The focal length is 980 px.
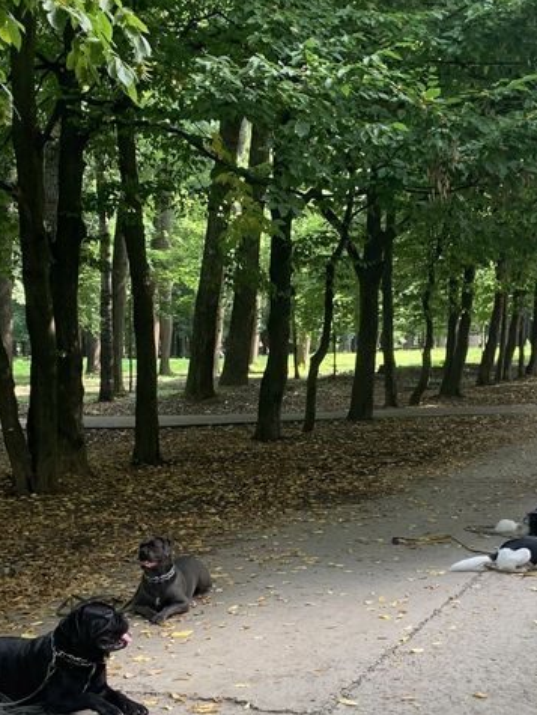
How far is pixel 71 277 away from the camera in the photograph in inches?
550

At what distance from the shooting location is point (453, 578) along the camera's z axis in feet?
26.3

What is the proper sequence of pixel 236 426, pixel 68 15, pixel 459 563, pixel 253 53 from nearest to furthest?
pixel 68 15
pixel 459 563
pixel 253 53
pixel 236 426

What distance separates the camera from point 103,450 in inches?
689

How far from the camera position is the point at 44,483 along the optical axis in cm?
1286

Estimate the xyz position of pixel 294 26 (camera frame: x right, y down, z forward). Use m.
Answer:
(0.30, -3.49, 11.00)

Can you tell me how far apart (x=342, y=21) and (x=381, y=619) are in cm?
749

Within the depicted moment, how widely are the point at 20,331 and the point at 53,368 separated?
182 feet

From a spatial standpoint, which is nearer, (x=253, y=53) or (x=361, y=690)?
(x=361, y=690)

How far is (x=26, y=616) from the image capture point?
7724mm

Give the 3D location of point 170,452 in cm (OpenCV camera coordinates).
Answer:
(-163, 162, 1655)

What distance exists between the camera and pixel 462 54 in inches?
490

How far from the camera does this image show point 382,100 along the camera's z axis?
34.4 feet

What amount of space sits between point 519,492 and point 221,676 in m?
7.11

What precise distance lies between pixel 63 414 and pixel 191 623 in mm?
7229

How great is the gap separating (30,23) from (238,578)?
678 cm

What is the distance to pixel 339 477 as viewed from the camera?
14003 mm

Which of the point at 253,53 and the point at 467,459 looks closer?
the point at 253,53

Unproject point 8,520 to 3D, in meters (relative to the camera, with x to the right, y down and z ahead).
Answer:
(-3.02, 1.91, 11.50)

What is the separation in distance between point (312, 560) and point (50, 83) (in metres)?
7.99

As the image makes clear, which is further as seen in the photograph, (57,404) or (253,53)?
(57,404)

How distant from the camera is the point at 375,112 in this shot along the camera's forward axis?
34.3 feet

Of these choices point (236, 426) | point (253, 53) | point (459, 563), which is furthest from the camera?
point (236, 426)
